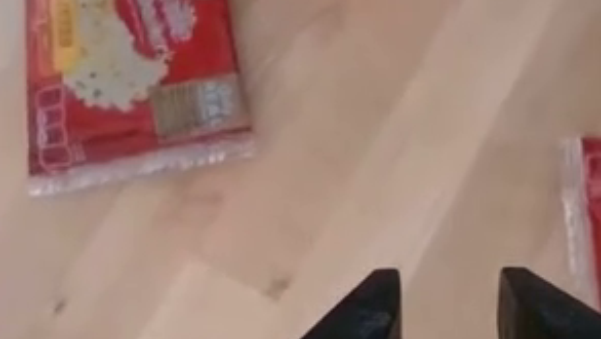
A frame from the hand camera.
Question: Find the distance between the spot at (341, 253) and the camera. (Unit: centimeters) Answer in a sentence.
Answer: It's roughly 29.9 cm from the lens.

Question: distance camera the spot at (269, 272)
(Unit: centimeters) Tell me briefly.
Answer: About 30.1 cm from the camera.

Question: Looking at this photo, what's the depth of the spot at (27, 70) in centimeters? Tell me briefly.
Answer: About 34.3 cm from the camera.

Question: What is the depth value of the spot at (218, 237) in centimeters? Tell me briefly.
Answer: Estimated at 31.0 cm.

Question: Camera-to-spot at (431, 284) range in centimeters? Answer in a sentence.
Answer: I'd say 28.8 cm.

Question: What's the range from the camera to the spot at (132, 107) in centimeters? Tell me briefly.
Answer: Approximately 32.8 cm.

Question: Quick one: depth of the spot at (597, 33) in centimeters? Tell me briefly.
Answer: Roughly 32.2 cm.

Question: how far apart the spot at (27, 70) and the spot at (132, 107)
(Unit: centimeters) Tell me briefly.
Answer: Roughly 5.8 cm in a straight line.

